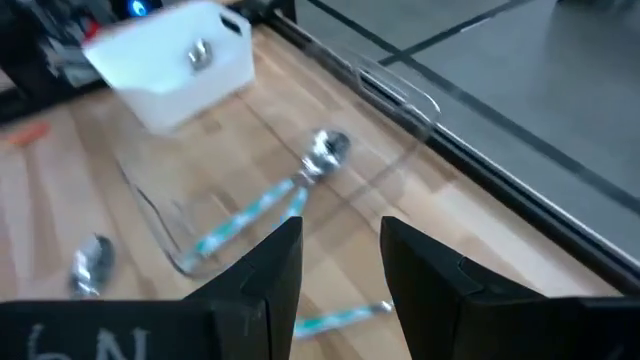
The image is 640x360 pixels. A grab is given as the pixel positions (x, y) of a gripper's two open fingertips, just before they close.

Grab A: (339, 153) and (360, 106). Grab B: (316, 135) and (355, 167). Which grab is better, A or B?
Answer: B

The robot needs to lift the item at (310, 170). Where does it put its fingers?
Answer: [[300, 144], [350, 179]]

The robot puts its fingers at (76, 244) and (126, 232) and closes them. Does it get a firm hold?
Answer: No

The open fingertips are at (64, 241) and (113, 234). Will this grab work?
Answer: No

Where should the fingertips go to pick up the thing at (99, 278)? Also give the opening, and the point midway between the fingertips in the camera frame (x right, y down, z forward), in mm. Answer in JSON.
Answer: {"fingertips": [[73, 259], [127, 273]], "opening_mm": 65, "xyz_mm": [-217, 88, 321]}

